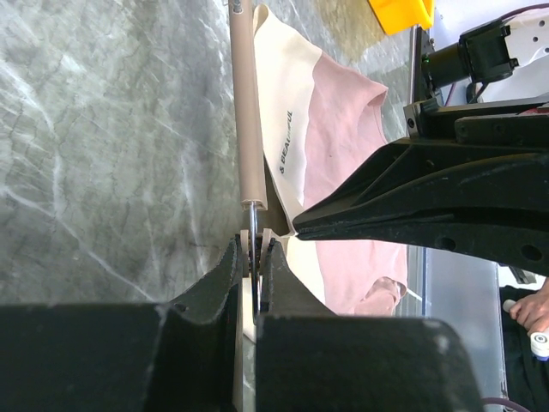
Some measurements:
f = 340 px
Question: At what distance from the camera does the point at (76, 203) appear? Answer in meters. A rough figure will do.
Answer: 0.16 m

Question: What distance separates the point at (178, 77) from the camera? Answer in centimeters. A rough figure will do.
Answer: 21 cm

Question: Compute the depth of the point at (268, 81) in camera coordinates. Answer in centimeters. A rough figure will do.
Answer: 28 cm

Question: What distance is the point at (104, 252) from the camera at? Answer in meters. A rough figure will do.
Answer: 0.16 m

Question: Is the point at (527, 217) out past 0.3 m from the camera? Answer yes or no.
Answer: no

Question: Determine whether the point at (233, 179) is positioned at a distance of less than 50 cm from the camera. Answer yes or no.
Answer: yes

